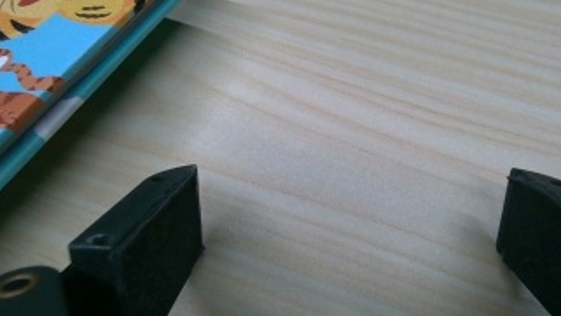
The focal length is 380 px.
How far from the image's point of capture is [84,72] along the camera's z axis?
0.337ft

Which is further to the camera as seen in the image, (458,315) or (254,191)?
(254,191)

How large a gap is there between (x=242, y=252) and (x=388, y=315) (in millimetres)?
40

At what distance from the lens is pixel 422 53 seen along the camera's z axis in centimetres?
13.2

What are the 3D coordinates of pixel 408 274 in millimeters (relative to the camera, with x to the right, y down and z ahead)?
(33, 30, 95)

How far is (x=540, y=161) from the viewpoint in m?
0.107

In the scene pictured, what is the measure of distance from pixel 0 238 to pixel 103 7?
0.225ft

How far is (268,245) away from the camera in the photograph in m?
0.102

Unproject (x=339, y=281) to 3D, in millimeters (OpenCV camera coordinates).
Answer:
(15, 32, 96)

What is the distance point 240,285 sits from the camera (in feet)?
0.320

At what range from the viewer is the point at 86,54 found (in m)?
0.100

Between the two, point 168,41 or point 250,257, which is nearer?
point 250,257

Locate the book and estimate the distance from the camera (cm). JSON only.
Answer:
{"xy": [21, 46], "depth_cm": 10.1}

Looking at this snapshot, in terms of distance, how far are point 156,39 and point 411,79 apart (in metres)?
0.093

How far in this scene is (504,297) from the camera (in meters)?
0.090

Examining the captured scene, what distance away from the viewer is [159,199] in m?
0.072
